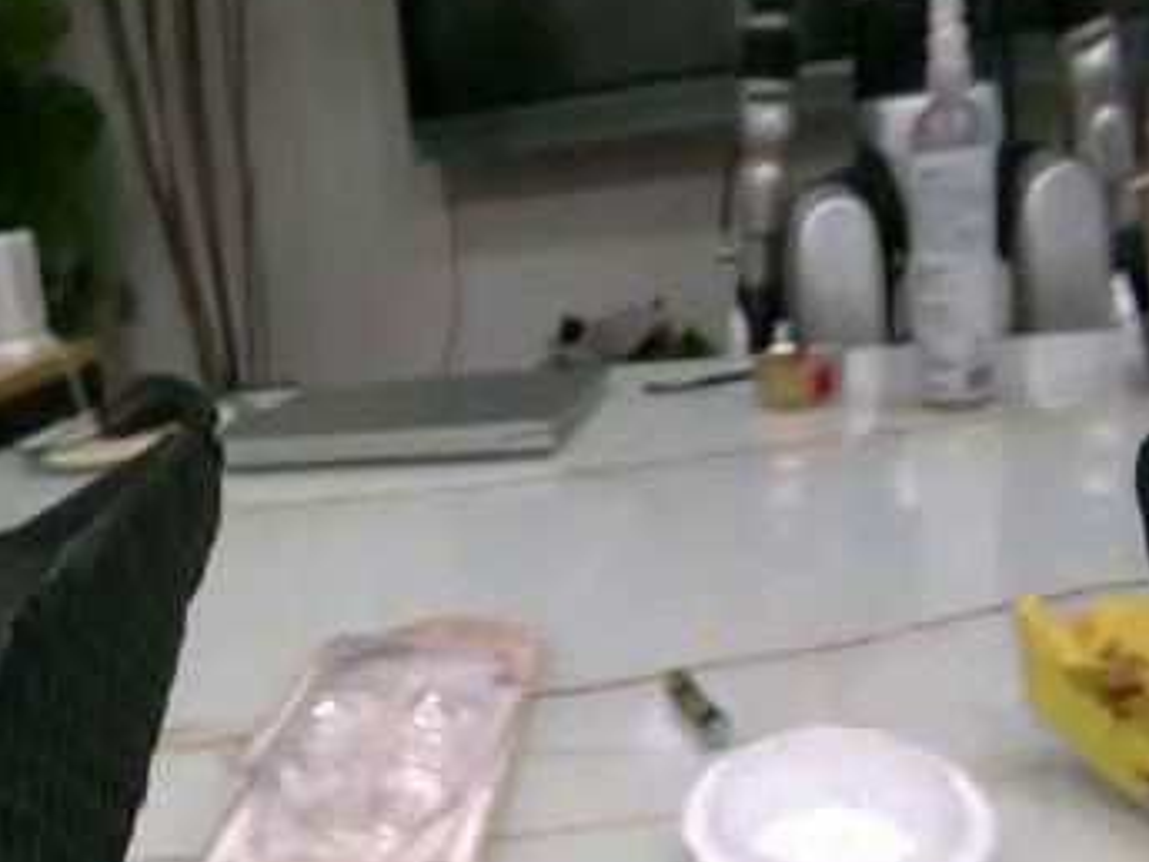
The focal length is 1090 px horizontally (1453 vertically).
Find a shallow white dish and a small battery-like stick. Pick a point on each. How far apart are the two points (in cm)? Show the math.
Shallow white dish: at (836, 836), depth ≈ 34.3 cm
Small battery-like stick: at (713, 726), depth ≈ 40.9 cm
Offset across the image ≈ 3.3 cm
Depth offset = 40.9 - 34.3 = 6.6 cm
Straight-line distance = sqrt(offset across the image^2 + depth offset^2) = sqrt(3.3^2 + 6.6^2) = 7.4 cm
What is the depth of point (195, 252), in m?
2.714
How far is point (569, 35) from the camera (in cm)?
240.7
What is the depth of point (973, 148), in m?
0.713
